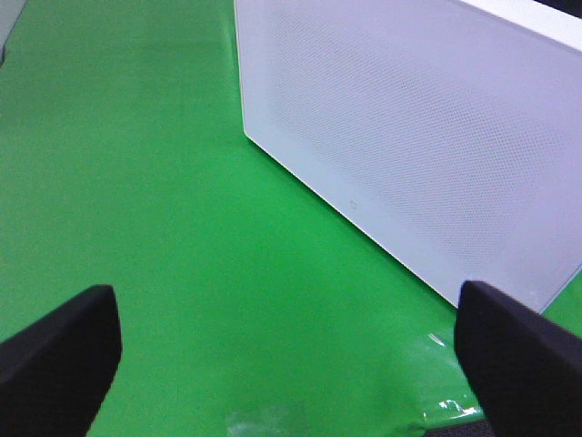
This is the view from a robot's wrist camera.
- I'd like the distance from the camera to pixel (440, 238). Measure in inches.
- Maybe 14.5 in.
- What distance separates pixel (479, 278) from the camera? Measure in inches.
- 14.0 in or so.
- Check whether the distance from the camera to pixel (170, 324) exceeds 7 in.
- Yes
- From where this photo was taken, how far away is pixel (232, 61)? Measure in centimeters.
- The depth is 68.2 cm.
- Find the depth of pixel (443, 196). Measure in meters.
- About 0.339 m.
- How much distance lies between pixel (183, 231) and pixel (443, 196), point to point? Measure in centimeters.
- Best guess: 26.4 cm.
